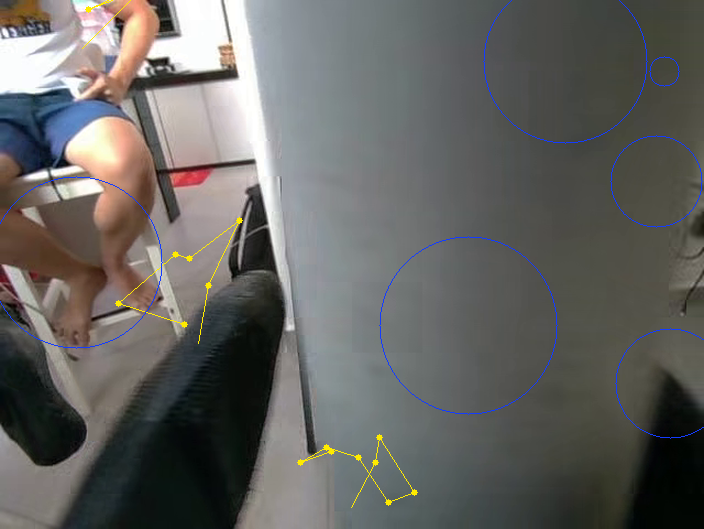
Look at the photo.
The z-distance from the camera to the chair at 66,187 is 993 mm.
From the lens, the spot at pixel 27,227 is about 976 mm away.
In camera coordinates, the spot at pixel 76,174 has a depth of 987 mm.
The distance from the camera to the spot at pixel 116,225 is 1020 mm.
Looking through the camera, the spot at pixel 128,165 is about 975 mm away.
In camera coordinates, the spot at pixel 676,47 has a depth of 34 mm.
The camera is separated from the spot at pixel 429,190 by 39 mm.
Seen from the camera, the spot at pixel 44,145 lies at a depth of 966 mm.
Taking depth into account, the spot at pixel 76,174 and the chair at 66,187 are 39 mm apart.
